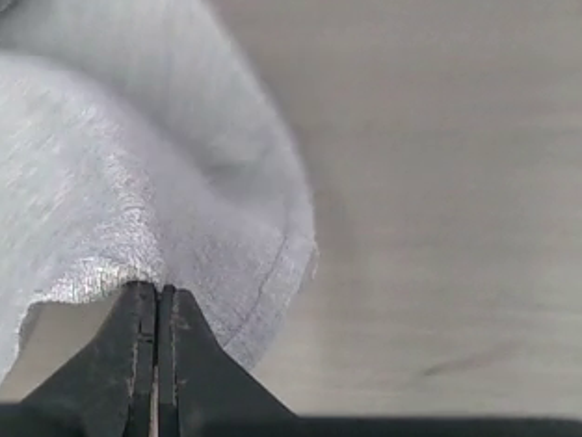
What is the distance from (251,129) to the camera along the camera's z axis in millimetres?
441

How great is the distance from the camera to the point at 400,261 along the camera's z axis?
42.9 cm

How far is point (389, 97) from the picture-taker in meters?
0.445

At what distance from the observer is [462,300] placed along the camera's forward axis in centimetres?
42.2

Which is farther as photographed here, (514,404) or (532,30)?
(532,30)

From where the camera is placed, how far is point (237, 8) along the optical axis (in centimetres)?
46.2

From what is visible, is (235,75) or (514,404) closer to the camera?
(514,404)

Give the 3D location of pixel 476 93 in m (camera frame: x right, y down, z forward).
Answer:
(0.105, -0.072, 0.441)

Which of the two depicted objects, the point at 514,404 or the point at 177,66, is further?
the point at 177,66

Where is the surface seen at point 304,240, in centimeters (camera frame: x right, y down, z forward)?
(0.6, 1.2, 41.7)

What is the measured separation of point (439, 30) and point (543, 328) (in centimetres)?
18.0

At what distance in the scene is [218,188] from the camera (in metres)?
0.415

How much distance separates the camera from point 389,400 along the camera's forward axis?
1.367 ft

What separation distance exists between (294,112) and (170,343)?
350 mm

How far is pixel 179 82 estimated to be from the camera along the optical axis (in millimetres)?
449

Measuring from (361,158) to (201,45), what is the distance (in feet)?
0.400

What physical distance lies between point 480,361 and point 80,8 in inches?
12.81

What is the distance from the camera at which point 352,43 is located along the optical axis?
45.2cm

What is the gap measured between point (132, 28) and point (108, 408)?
410mm

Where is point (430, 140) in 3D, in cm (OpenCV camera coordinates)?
(7.9, -4.5, 43.8)

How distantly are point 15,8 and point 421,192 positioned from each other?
0.291 meters
